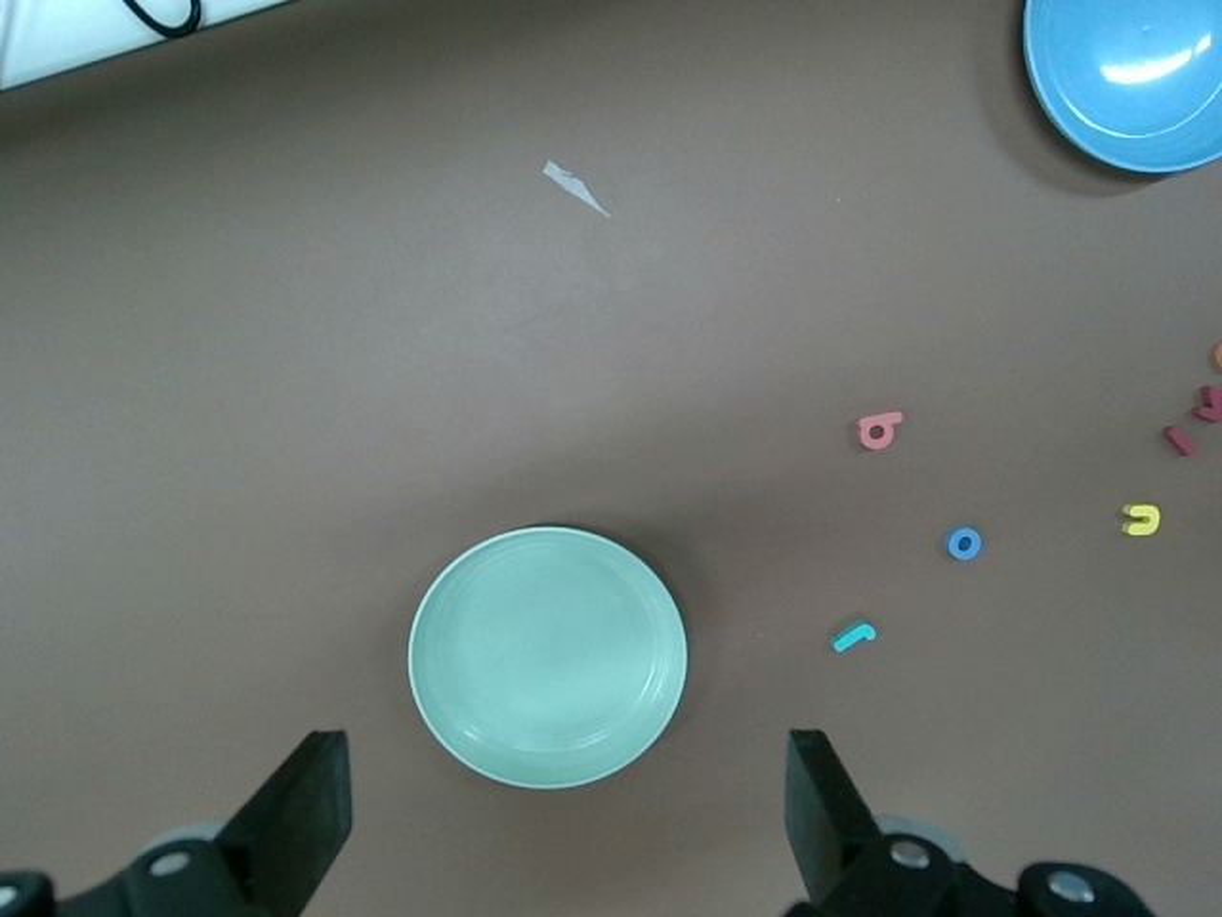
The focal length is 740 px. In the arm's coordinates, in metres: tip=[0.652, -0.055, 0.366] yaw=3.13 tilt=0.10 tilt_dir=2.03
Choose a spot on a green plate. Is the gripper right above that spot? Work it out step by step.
Green plate: at (548, 644)
Spot straight below the gripper: (578, 461)
Gap right in the picture ≈ -0.024 m
Gap up in the picture ≈ -0.135 m
Picture right, in the arm's axes = (cos(yaw), sin(yaw)) = (cos(3.13), sin(3.13)) = (-1.000, 0.012)
Picture up, in the arm's axes = (-sin(yaw), cos(yaw)) = (-0.012, -1.000)
Move = gap right * picture right + gap up * picture up = -0.024 * (-1.000, 0.012) + (-0.135) * (-0.012, -1.000) = (0.026, 0.135) m
Goal = tip + move = (0.652, -0.055) + (0.026, 0.135) = (0.678, 0.080) m
Distance to move = sqrt(0.026^2 + 0.135^2) = 0.137 m
Lined up (within 0.02 m)? 0.137 >= 0.02, so no
